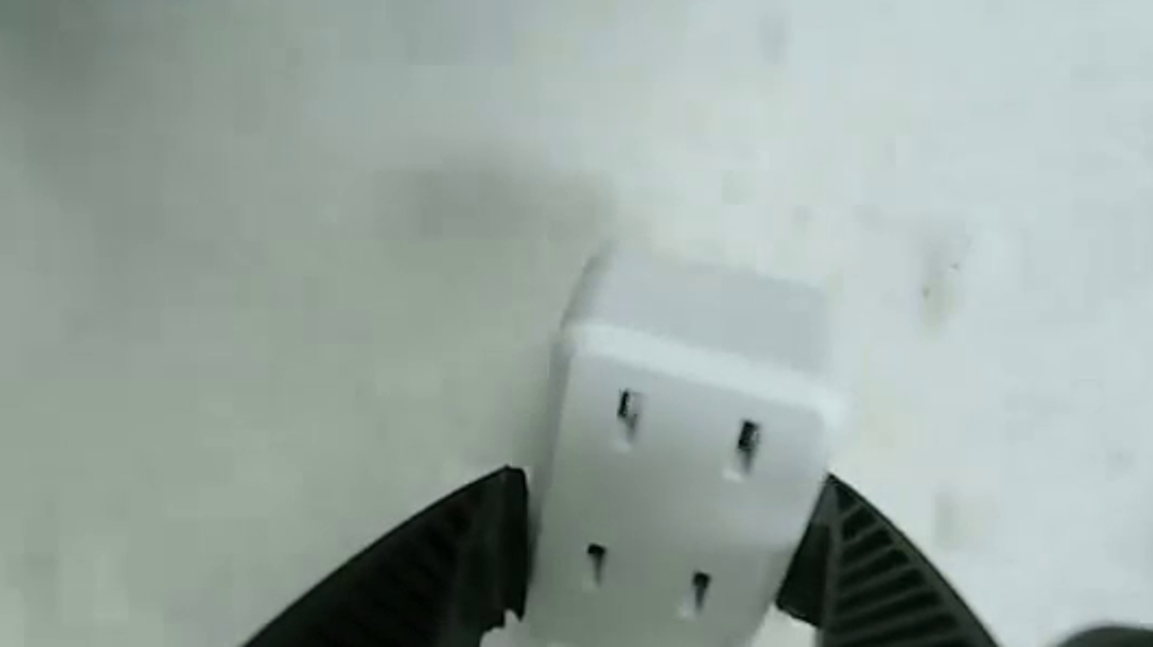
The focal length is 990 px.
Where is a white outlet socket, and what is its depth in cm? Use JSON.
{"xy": [685, 491], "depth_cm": 11.8}
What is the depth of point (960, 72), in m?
0.144
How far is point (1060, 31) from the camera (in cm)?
13.9
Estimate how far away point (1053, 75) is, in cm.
14.1
